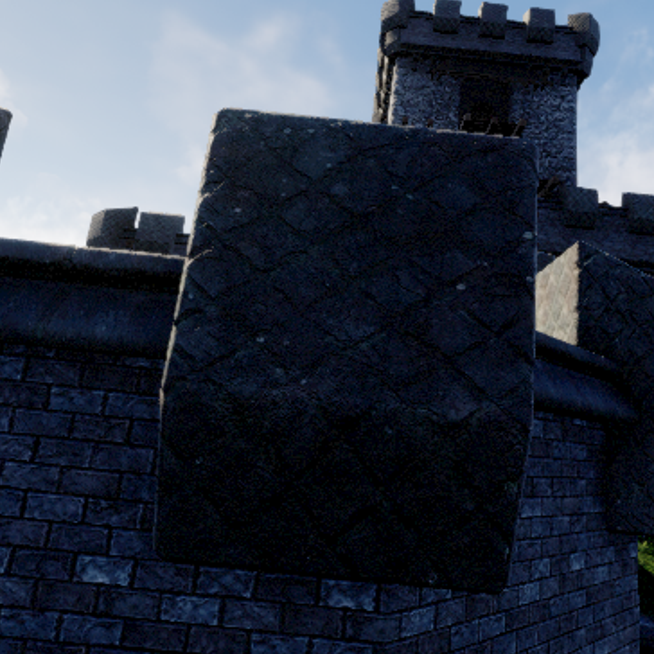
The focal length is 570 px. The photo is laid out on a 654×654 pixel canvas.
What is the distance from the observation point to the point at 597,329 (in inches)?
179

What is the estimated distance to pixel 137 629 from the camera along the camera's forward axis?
269cm

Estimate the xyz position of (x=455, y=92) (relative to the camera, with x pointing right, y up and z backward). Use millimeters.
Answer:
(6815, 12437, -29106)

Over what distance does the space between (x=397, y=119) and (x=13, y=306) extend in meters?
29.0

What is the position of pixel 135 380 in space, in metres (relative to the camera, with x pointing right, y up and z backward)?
(-0.92, -0.24, -2.87)

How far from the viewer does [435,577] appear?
2.23 m

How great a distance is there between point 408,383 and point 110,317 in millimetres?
1506

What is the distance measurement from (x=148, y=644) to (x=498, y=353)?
199cm

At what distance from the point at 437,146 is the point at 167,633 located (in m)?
2.41

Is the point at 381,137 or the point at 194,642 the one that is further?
the point at 194,642

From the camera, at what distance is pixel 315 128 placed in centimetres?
232

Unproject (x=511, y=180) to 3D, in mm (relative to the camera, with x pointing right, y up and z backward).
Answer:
(749, 599, -2245)

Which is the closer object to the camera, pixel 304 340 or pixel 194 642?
pixel 304 340

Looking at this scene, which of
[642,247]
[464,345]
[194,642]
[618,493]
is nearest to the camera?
[464,345]

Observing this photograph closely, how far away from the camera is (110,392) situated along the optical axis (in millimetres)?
2866

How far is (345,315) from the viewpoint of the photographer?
218cm

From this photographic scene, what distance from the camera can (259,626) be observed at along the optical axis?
268cm

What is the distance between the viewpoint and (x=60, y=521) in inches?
109

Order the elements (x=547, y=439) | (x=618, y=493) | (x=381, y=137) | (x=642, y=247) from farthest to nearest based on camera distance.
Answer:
(x=642, y=247), (x=618, y=493), (x=547, y=439), (x=381, y=137)

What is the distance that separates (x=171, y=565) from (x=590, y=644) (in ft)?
9.98

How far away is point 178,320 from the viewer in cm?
221

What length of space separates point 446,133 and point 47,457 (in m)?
2.33

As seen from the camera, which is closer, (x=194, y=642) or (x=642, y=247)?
(x=194, y=642)
